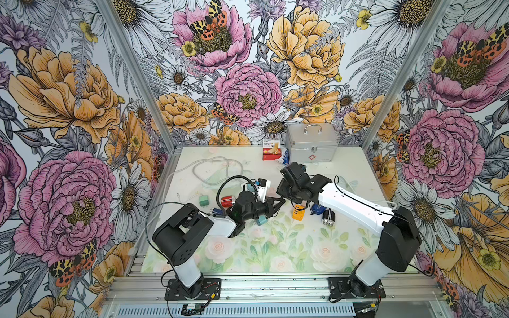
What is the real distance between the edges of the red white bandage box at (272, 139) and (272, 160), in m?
0.140
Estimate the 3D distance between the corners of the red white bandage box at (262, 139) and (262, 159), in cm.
13.6
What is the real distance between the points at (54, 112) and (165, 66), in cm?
48.0
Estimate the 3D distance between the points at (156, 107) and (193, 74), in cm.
28.2
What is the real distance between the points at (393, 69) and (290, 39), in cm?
49.8
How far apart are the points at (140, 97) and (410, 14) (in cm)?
118.0
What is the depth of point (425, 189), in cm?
82.4
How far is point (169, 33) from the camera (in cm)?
80.6
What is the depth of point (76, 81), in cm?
61.9
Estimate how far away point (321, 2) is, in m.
0.736
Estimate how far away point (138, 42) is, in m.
0.826
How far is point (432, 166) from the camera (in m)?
0.789
